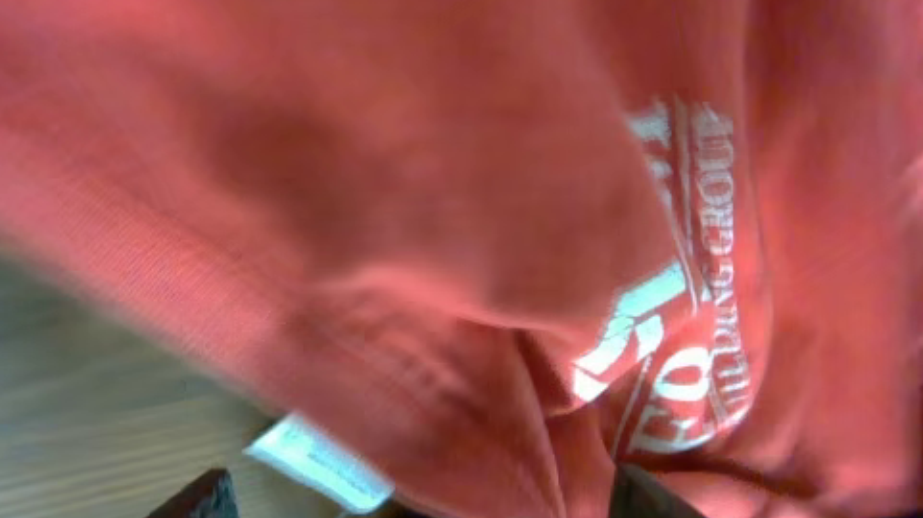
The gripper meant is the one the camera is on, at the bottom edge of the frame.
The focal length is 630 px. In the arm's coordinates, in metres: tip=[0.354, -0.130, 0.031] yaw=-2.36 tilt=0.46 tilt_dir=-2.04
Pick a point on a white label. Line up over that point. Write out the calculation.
White label: pixel (296, 449)
Spot straight below the gripper: (347, 394)
Offset right in the picture ~ -0.010 m
Offset up in the picture ~ -0.016 m
Picture right, in the arm's axes = (cos(yaw), sin(yaw)) = (cos(-2.36), sin(-2.36)) = (-0.710, -0.704)
Picture up, in the arm's axes = (-sin(yaw), cos(yaw)) = (0.704, -0.710)
Move = offset right * picture right + offset up * picture up = -0.010 * (-0.710, -0.704) + (-0.016) * (0.704, -0.710) = (-0.004, 0.018) m
Goal = tip + move = (0.354, -0.130) + (-0.004, 0.018) = (0.350, -0.112) m
Distance to move = sqrt((-0.004)**2 + 0.018**2) = 0.018 m
Lined up before moving (within 0.02 m)? 0.018 < 0.02, so yes
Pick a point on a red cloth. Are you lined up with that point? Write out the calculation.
Red cloth: pixel (471, 175)
Spot straight below the gripper: (347, 394)
Offset right in the picture ~ 0.030 m
Offset up in the picture ~ 0.041 m
Picture right, in the arm's axes = (cos(yaw), sin(yaw)) = (cos(-2.36), sin(-2.36)) = (-0.710, -0.704)
Picture up, in the arm's axes = (-sin(yaw), cos(yaw)) = (0.704, -0.710)
Move = offset right * picture right + offset up * picture up = 0.030 * (-0.710, -0.704) + 0.041 * (0.704, -0.710) = (0.008, -0.050) m
Goal = tip + move = (0.354, -0.130) + (0.008, -0.050) = (0.362, -0.180) m
Distance to move = sqrt(0.008**2 + (-0.050)**2) = 0.051 m
Lined up (within 0.02 m)? 0.051 >= 0.02, so no
